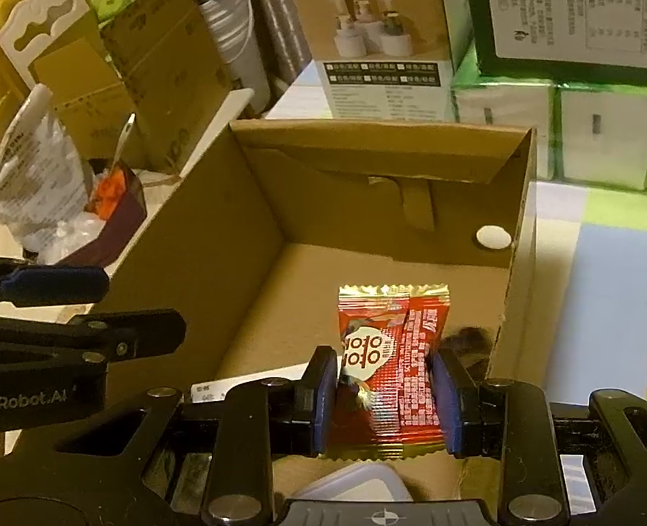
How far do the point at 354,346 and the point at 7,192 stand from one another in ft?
3.57

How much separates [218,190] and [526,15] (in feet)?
0.83

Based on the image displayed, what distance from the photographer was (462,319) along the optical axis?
353mm

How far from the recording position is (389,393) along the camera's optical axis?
0.14 m

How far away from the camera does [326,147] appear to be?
0.34 meters

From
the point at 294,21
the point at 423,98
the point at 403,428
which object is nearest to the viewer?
the point at 403,428

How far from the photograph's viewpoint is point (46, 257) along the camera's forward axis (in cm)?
98.4

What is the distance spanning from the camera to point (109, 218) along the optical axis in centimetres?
98.2

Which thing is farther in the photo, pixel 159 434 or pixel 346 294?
pixel 346 294

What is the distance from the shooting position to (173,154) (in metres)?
1.19

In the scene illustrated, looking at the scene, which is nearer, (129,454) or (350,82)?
(129,454)

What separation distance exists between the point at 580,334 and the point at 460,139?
0.16 metres

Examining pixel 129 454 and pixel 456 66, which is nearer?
pixel 129 454

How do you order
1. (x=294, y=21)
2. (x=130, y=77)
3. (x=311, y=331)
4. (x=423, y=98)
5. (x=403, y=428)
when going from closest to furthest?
(x=403, y=428)
(x=311, y=331)
(x=423, y=98)
(x=130, y=77)
(x=294, y=21)

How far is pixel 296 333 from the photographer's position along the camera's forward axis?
0.39 meters

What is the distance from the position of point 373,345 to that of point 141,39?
3.722 feet

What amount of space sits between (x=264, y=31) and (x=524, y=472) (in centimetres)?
171.4

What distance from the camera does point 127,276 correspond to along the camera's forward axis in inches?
11.72

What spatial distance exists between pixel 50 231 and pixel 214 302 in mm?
827

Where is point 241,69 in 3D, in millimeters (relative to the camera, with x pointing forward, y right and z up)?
(1509, -266, 598)

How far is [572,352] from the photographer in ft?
1.02

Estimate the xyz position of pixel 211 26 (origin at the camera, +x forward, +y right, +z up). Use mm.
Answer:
(1332, -334, 665)

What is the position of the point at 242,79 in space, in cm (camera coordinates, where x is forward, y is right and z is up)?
(152.4, -26.4, 56.9)
